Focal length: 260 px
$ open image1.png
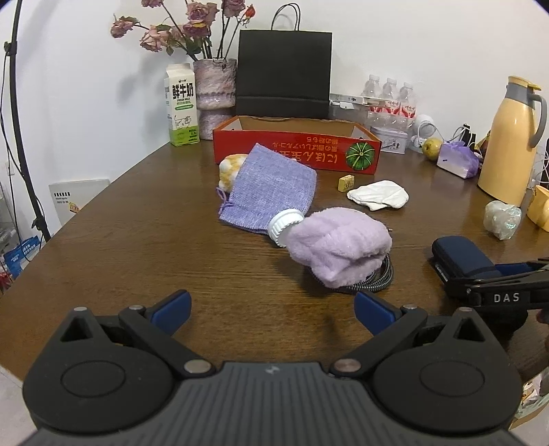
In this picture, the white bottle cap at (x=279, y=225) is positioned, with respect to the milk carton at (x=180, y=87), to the right.
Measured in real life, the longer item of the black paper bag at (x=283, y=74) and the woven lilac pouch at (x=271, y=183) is the black paper bag.
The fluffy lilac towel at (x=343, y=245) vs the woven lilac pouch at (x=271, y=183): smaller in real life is the fluffy lilac towel.
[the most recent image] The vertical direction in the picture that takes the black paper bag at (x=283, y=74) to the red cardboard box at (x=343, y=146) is down.
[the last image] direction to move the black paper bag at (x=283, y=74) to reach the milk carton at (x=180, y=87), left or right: left
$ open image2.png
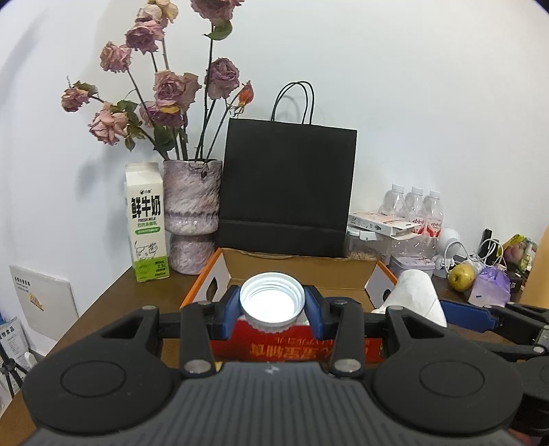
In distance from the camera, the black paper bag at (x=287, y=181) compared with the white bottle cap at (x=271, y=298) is farther.
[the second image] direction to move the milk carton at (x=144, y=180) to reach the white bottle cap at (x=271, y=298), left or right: right
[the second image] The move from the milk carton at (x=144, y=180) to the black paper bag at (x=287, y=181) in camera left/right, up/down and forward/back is 26.8 centimeters right, 0.2 centimeters down and 5.1 centimeters forward.
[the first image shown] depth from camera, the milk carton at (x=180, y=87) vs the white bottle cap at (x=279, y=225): farther
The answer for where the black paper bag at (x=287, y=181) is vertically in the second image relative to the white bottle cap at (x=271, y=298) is up.
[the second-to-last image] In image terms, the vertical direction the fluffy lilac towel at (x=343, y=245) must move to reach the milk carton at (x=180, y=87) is up.
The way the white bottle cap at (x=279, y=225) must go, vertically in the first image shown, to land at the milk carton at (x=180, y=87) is up.
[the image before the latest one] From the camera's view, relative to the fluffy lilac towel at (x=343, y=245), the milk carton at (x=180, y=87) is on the left.
